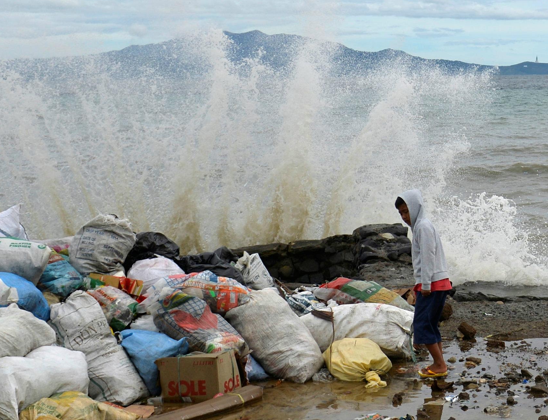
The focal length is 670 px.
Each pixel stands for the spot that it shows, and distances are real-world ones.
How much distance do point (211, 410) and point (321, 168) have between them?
25.2 ft

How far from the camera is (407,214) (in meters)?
4.80

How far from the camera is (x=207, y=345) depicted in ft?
15.3

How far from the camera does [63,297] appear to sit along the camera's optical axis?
5238mm

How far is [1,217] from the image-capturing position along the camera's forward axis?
5.84 meters

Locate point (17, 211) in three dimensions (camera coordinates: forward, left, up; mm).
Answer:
(6023, 2285, -9)

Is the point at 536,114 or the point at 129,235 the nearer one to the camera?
the point at 129,235

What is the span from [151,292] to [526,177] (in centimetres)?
1362

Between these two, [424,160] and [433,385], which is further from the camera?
[424,160]

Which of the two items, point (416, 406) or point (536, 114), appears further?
point (536, 114)

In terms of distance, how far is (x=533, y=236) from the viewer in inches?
419

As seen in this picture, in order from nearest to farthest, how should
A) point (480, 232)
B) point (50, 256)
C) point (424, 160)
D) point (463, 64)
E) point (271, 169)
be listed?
point (50, 256) → point (480, 232) → point (271, 169) → point (424, 160) → point (463, 64)

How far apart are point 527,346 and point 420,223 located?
58.0 inches

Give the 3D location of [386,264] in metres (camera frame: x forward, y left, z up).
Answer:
(8.04, -1.35, -0.65)

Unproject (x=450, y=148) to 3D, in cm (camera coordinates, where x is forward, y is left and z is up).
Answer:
(1158, -306, 107)

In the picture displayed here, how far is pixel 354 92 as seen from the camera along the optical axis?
136 feet

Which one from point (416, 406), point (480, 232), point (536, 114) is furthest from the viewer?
point (536, 114)

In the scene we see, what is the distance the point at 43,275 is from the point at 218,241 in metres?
6.13

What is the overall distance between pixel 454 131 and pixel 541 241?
17820mm

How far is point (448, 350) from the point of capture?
5342 mm

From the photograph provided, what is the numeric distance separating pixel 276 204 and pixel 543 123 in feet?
73.7

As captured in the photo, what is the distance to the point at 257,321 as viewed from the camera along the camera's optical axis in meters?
4.99

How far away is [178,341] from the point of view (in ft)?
15.5
